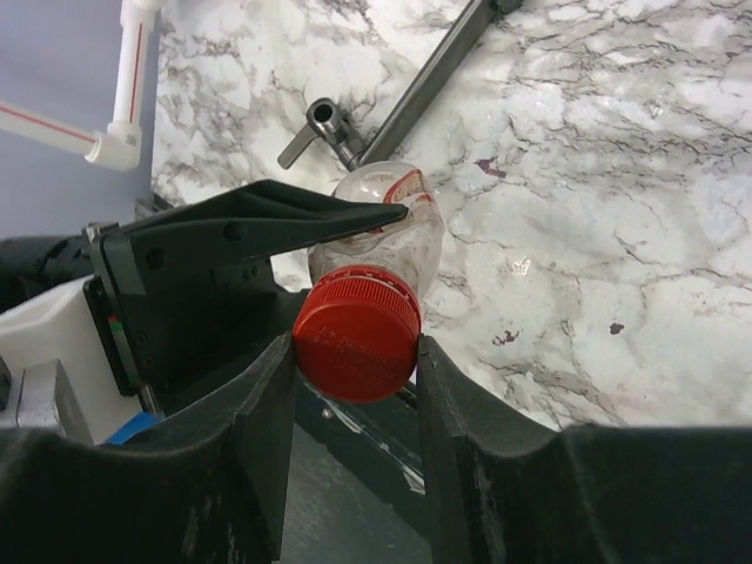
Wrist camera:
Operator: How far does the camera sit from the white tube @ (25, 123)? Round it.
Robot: Maybe 0.42 metres.
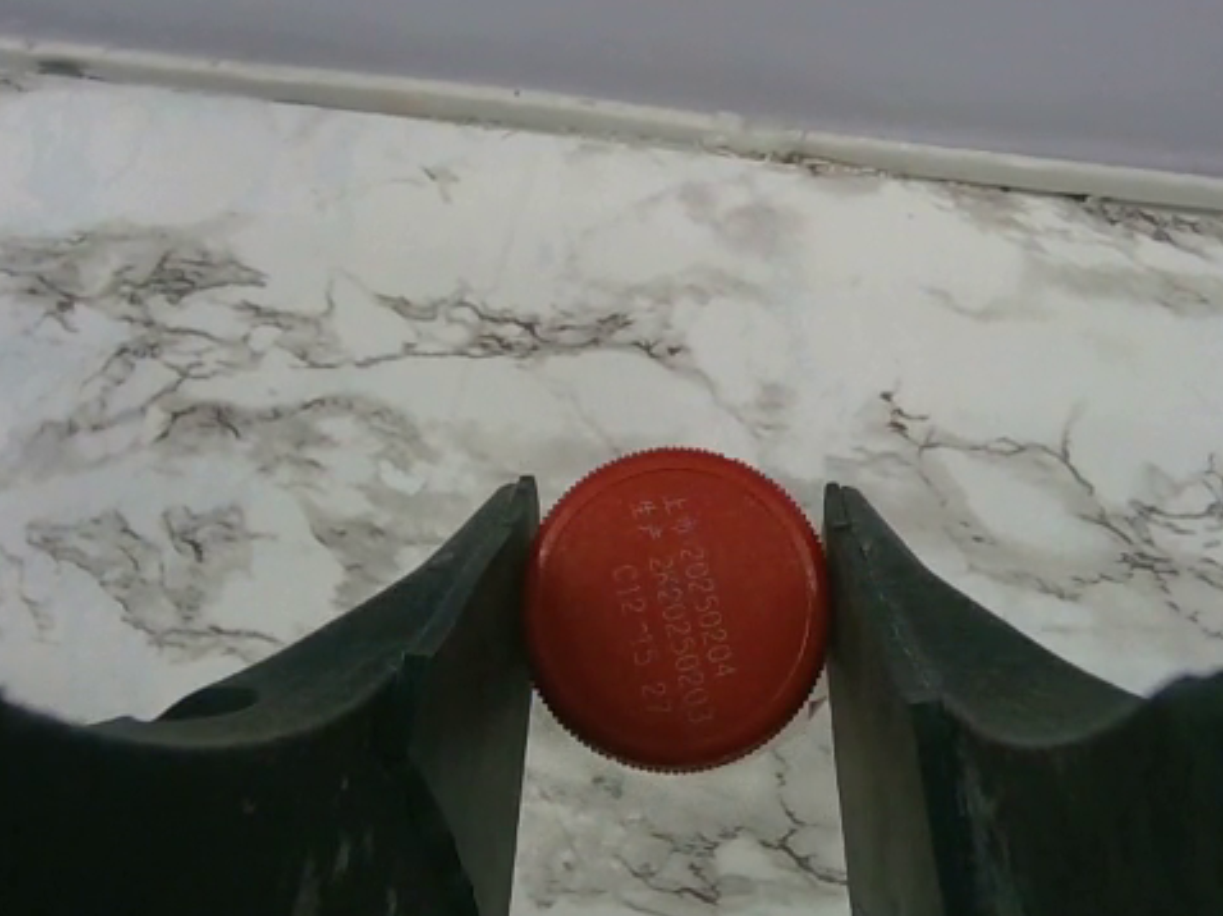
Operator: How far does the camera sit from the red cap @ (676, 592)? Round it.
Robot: Maybe 0.12 metres.
